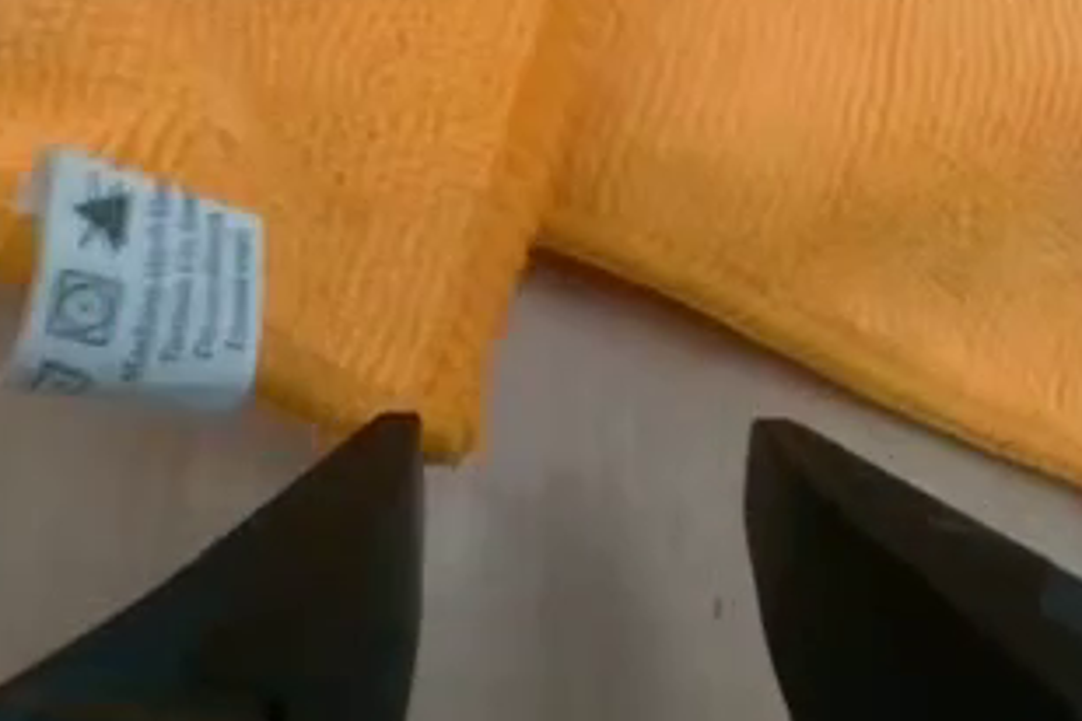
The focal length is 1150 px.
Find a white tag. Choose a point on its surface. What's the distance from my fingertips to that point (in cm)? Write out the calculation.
Where the fingertips would meet: at (601, 496), depth ≈ 10.9 cm
White tag: at (138, 281), depth ≈ 10.6 cm
Ahead = object depth - fingertip depth = 10.6 - 10.9 = -0.3 cm
Right of the fingertips ≈ -4.3 cm
Down from the fingertips ≈ -2.0 cm
Distance = √(ahead² + right² + down²) = √((-0.3)² + (-4.3)² + (-2.0)²) = 4.8 cm
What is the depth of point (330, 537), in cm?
8.2
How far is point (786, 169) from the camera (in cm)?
13.7
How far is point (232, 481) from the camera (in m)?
0.123
